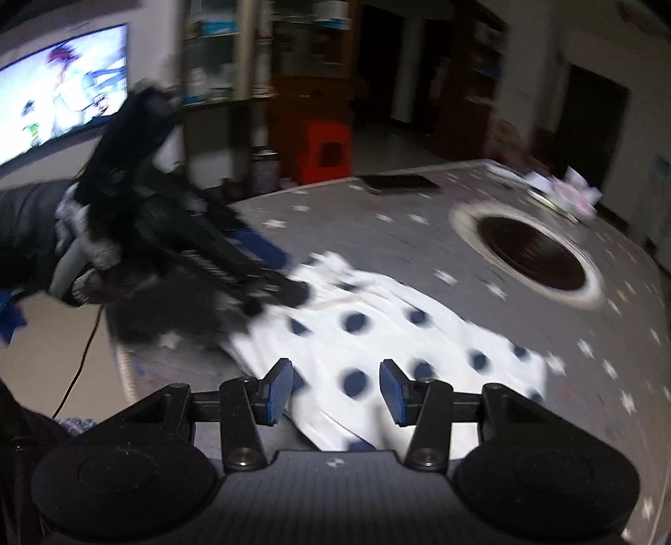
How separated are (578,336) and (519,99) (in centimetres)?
426.3

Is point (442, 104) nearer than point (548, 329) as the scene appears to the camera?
No

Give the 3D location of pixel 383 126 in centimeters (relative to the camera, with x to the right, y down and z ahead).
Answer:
(78.4, -264.6, 452.1)

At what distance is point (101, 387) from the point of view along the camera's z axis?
864 millimetres

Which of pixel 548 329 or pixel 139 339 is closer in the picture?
pixel 139 339

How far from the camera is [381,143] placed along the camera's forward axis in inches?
143.21

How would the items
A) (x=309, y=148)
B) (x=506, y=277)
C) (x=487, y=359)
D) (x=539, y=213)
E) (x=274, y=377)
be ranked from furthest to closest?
(x=309, y=148), (x=539, y=213), (x=506, y=277), (x=487, y=359), (x=274, y=377)

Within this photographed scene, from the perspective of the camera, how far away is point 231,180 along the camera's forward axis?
1817 millimetres

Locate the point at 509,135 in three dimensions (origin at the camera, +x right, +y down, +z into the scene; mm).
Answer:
(2307, -2037, 3267)

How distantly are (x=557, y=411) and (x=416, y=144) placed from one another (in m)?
4.327

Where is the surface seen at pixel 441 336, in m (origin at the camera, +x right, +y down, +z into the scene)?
(0.085, 0.037, 0.236)

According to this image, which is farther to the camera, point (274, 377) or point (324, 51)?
point (324, 51)

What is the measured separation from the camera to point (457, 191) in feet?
2.011

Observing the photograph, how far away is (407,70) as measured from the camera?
4021 millimetres

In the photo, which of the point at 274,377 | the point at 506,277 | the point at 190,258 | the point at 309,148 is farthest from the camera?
the point at 309,148

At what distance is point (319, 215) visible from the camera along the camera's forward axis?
446mm

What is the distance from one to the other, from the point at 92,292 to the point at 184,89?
1.560 metres

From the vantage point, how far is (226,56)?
1.202 m

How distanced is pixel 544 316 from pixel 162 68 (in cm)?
204.6

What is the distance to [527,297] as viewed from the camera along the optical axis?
1.147ft

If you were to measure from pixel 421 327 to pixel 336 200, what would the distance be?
31.7cm

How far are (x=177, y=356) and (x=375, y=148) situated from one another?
3.606m

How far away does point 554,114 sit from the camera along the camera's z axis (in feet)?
10.662
